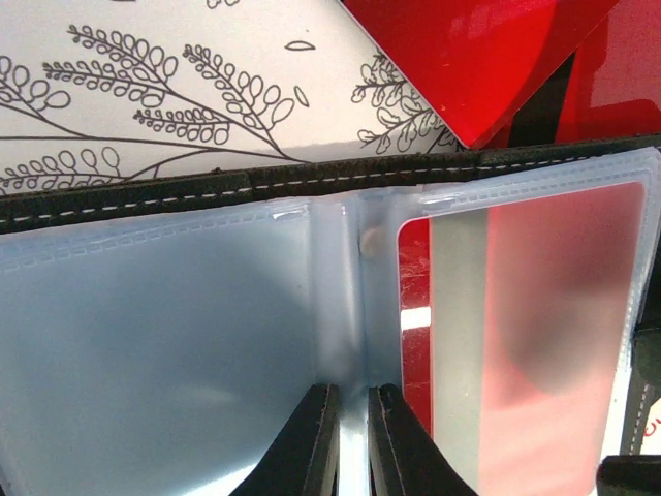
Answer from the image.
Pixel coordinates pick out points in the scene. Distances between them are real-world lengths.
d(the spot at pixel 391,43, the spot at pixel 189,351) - 6.5 cm
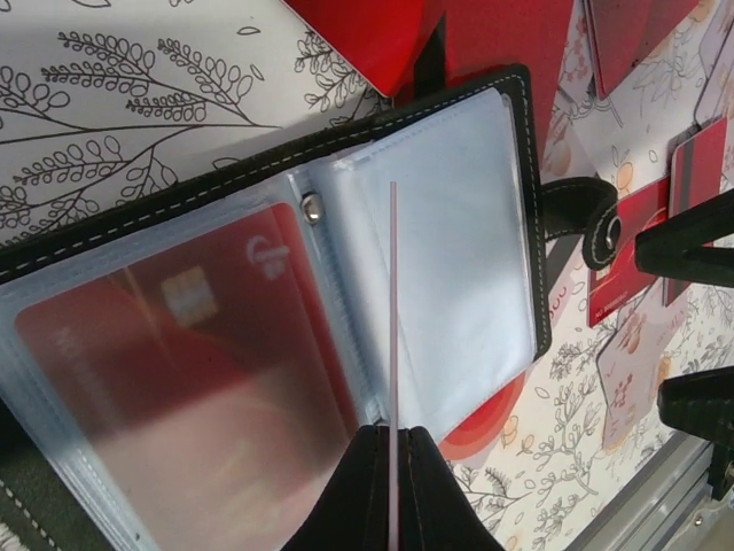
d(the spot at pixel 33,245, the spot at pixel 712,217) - 17.4 cm
